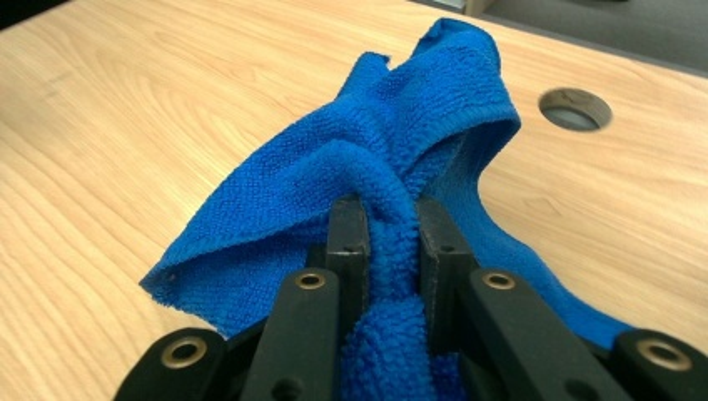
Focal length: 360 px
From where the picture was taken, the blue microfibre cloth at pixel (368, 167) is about 9.9 centimetres away.
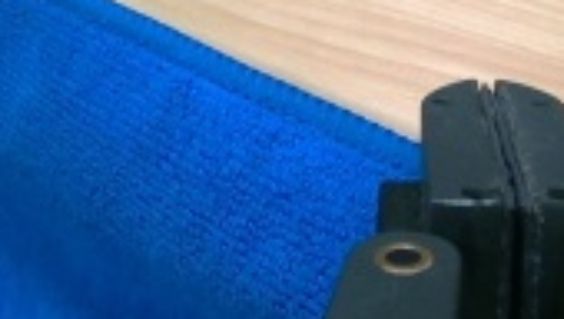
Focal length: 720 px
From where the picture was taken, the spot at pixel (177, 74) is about 16.6 centimetres away.
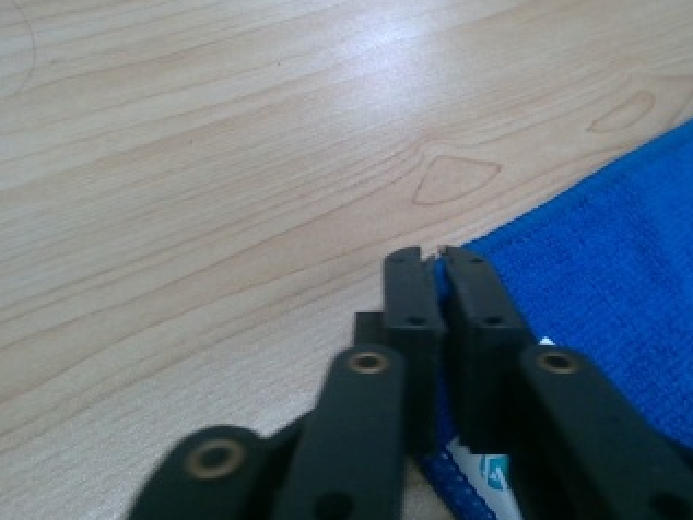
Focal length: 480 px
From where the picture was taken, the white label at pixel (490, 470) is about 7.9 centimetres away.
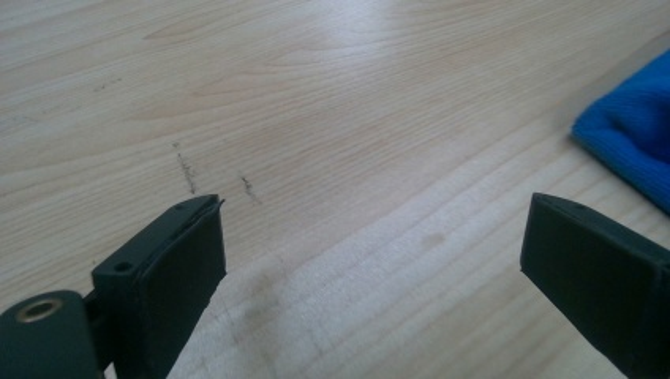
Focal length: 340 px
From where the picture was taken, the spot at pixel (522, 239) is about 13.5 centimetres away.
